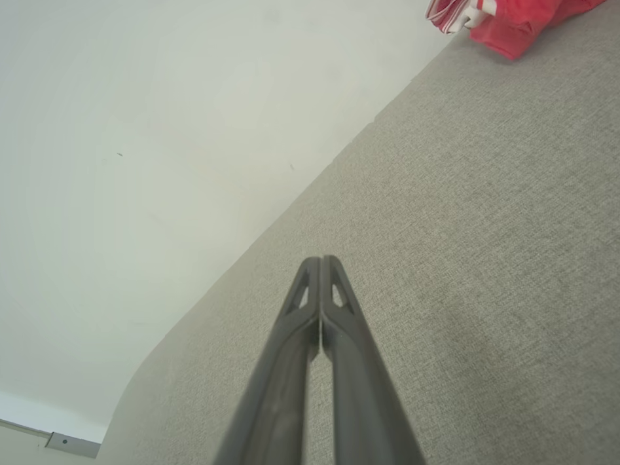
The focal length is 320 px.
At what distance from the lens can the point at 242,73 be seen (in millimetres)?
533

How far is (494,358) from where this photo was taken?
0.14 meters

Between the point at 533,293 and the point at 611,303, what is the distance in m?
0.03

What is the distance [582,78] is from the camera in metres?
0.20

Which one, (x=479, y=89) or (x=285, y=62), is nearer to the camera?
(x=479, y=89)

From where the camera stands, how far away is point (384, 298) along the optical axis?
21.2 centimetres

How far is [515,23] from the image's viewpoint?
0.23 meters

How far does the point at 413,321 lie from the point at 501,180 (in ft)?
0.35

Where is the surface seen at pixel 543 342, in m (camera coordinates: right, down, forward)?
(0.099, 0.046, 0.125)

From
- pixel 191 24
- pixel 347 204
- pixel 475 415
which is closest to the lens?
pixel 475 415

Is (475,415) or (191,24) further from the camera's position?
(191,24)

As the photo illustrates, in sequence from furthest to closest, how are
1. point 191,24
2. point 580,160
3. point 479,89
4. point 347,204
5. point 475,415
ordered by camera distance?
point 191,24 > point 347,204 > point 479,89 > point 580,160 > point 475,415

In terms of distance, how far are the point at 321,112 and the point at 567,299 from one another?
20.39 inches

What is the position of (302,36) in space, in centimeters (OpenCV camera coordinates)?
(-1.1, -30.6, 52.9)

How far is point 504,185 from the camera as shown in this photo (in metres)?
0.19

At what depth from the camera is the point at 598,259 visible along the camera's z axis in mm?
129

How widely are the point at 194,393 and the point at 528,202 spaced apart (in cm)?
34.7

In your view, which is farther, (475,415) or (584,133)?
(584,133)

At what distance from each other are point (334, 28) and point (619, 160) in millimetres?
488

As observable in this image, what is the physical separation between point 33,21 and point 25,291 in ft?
1.73

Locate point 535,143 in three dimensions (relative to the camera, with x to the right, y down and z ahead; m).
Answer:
(0.141, -0.056, 0.195)

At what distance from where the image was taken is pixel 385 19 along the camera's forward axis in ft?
1.71

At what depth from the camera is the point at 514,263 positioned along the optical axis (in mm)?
156
